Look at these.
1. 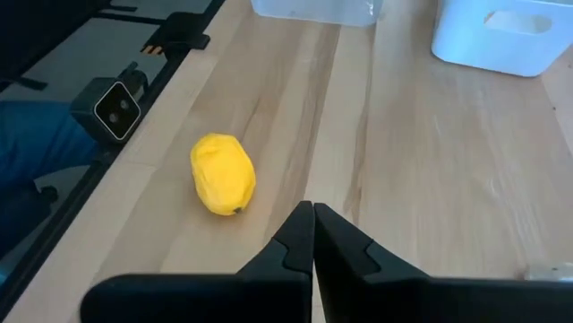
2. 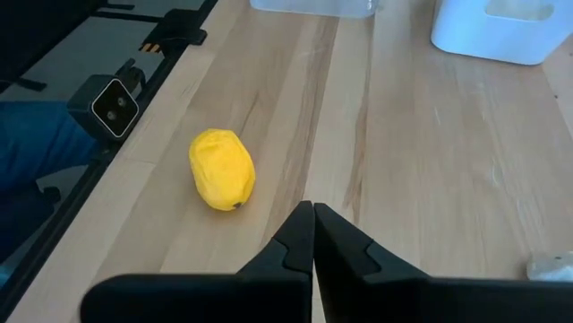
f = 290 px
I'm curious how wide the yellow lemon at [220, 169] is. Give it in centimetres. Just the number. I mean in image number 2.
4.6
